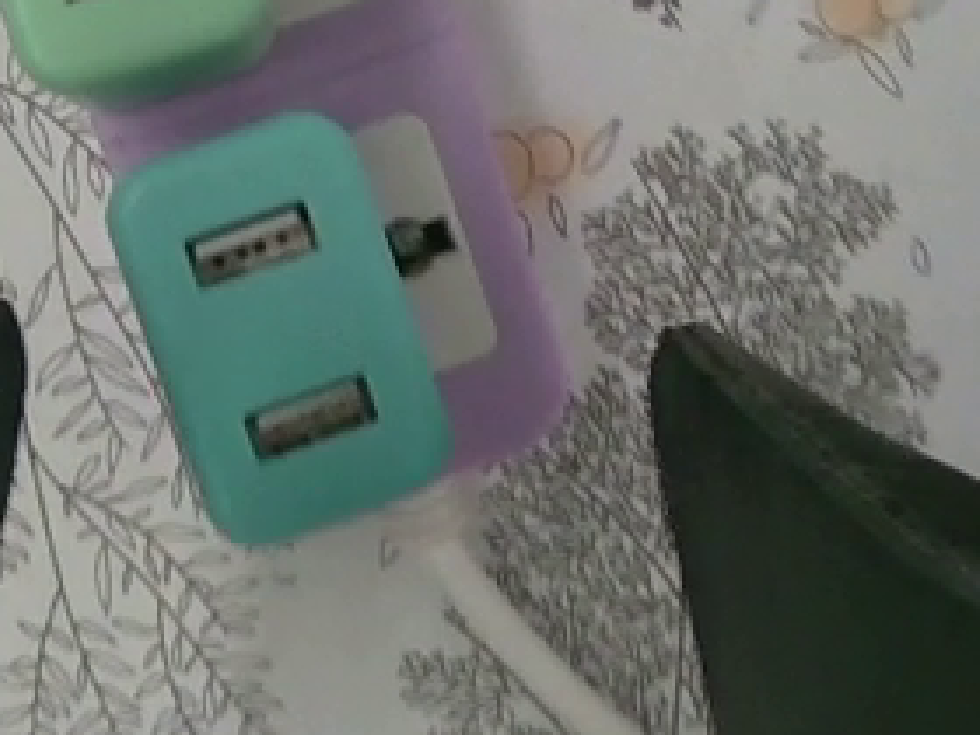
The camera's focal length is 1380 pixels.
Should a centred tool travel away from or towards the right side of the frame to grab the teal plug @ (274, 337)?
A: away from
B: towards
A
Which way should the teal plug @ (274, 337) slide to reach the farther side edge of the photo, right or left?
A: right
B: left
A
